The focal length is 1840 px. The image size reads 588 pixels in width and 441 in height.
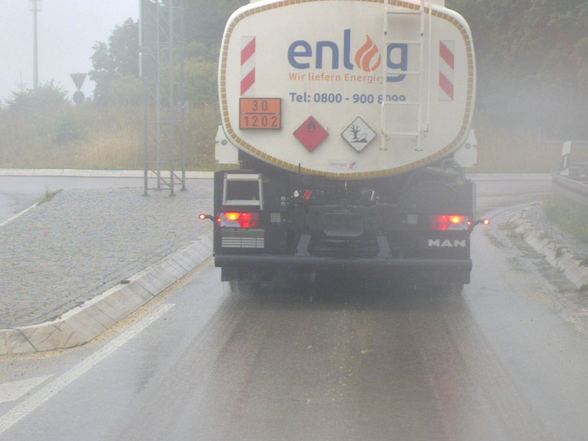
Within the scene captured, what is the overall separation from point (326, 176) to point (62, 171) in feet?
11.9

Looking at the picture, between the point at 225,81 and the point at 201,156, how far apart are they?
2.34 feet

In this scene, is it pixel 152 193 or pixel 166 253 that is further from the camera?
pixel 152 193

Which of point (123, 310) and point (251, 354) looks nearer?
point (123, 310)

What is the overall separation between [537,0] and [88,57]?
4746mm

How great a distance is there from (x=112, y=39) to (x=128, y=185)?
3.60 feet

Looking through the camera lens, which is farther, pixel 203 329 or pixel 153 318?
pixel 153 318

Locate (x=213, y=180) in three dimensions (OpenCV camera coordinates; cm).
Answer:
(-74, -36, 1692)

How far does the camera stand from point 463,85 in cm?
1685

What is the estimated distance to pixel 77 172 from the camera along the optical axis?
550 inches

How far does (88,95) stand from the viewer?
14.0 meters

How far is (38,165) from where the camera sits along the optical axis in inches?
548

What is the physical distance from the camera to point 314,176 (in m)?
17.0

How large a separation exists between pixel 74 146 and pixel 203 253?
1270mm

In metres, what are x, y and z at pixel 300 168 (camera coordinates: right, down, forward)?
(0.07, -0.47, 16.86)

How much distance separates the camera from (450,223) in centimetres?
1644

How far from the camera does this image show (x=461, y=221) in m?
16.5

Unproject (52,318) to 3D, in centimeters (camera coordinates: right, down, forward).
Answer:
(-182, 74, 1396)

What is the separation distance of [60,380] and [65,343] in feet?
0.90

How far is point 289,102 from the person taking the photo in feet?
55.2

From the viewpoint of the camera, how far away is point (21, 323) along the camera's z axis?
13.9 m
